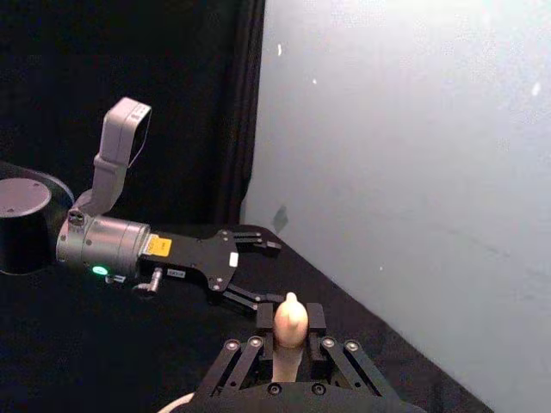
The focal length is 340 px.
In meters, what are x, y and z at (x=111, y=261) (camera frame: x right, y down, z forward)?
(-0.156, 0.053, 0.325)

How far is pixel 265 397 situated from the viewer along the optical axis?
0.09 m

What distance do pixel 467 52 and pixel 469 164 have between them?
0.468ft

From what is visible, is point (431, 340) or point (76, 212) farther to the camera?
point (431, 340)

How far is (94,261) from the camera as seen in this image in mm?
323

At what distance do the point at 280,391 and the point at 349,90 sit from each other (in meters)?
0.60

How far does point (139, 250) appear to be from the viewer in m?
0.33

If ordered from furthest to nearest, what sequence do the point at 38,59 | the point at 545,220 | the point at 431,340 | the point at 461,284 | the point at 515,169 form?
1. the point at 38,59
2. the point at 431,340
3. the point at 461,284
4. the point at 515,169
5. the point at 545,220

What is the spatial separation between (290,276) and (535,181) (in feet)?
1.34

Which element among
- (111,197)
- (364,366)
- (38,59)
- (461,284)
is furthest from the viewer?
(38,59)

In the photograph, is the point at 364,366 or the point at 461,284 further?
the point at 461,284

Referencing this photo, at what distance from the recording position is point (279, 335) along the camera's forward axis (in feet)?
0.48

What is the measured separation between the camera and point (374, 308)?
22.14 inches

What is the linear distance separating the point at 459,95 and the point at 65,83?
82.5cm

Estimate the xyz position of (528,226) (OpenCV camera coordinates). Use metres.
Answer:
(0.276, 0.022, 0.364)

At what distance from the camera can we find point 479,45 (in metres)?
0.41

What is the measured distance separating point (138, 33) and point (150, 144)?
0.881ft

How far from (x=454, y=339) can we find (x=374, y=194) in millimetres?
239

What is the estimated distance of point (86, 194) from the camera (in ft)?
1.03

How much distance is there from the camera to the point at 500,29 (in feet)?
1.27

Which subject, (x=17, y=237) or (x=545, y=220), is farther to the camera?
(x=545, y=220)

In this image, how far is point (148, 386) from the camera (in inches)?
13.65

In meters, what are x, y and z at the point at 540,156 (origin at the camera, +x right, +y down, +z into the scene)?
(0.281, -0.053, 0.354)
